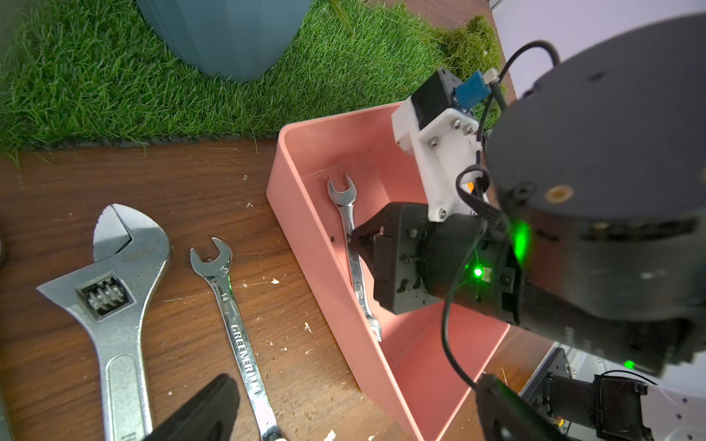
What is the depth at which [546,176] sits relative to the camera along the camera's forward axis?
0.218ft

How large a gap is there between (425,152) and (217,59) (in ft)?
0.560

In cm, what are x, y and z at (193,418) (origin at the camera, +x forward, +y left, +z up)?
(6.9, 4.5, -4.8)

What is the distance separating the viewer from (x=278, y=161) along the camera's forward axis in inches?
6.54

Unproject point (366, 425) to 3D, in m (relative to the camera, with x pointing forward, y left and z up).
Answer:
(0.246, -0.014, -0.179)

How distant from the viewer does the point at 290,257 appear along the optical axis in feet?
0.764

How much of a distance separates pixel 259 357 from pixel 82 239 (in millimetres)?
143

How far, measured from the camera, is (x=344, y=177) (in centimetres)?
27.9

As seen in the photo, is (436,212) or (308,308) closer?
(436,212)

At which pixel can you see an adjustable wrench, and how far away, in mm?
(114, 267), 160 mm

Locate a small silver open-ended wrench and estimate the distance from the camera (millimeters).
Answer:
(346, 205), 268 millimeters

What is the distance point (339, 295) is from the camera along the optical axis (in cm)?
18.0

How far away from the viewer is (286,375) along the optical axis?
0.701ft

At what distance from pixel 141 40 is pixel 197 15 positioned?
0.232 feet

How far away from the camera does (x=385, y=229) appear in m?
0.169

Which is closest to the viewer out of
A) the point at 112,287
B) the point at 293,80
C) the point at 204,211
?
the point at 112,287

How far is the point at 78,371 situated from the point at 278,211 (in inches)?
6.12

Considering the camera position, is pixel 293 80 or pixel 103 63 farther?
pixel 293 80

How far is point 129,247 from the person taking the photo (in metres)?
0.165
